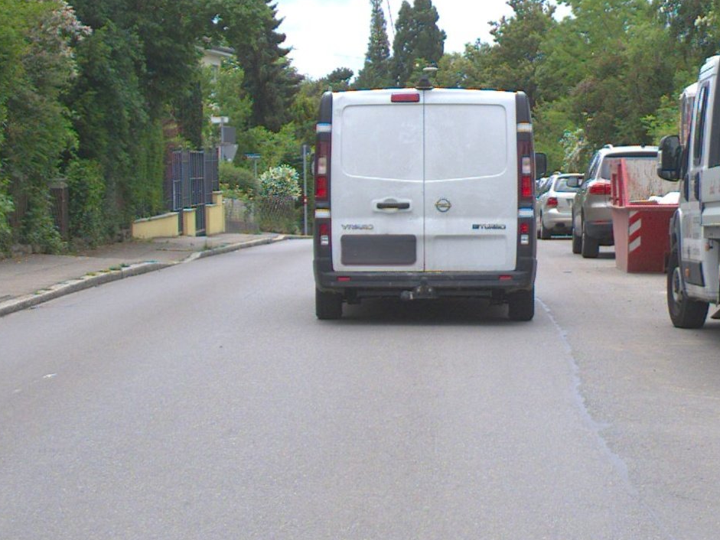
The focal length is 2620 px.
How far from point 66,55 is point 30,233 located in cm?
259

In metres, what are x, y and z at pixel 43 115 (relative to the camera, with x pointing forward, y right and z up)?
(36.25, -4.35, 2.12)

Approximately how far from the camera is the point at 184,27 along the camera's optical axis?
48.1m

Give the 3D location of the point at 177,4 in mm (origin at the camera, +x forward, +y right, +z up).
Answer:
(47866, -3320, 4813)

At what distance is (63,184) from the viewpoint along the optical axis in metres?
38.8

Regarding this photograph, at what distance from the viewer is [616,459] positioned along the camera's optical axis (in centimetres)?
1216

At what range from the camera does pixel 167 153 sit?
173 ft

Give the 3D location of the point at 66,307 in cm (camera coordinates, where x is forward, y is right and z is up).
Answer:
(2426, -270, -34)

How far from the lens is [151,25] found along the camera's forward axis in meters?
45.0

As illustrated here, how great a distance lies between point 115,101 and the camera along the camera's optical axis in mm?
43866

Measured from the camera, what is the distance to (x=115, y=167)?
43505mm

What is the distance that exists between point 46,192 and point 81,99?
1.61 metres

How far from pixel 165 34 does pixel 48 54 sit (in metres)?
9.06

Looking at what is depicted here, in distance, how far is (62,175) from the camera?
38371mm

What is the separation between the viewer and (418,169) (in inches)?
819
